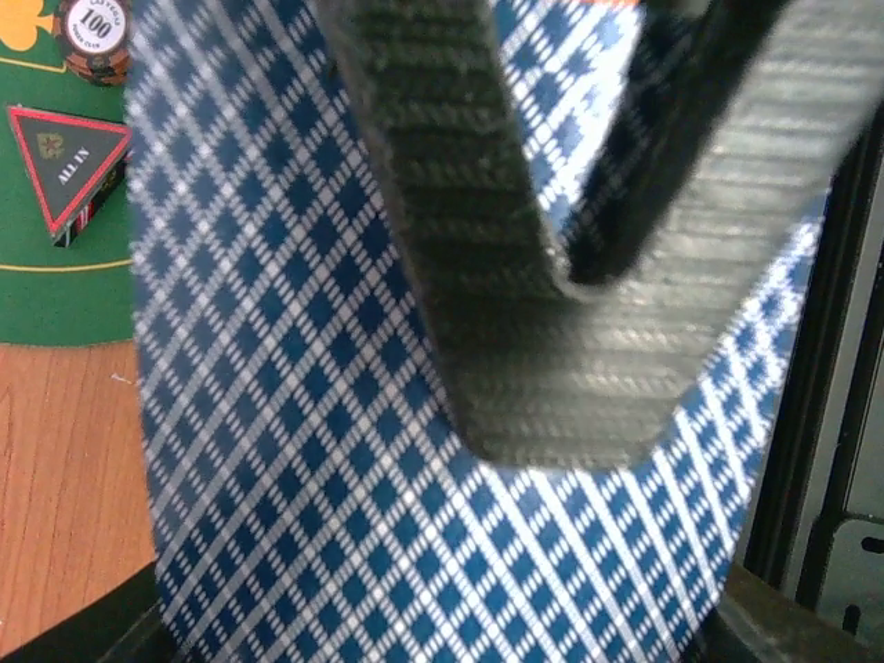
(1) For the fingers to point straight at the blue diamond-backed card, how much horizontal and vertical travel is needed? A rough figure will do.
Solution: Correction is 1 cm to the left and 3 cm up.
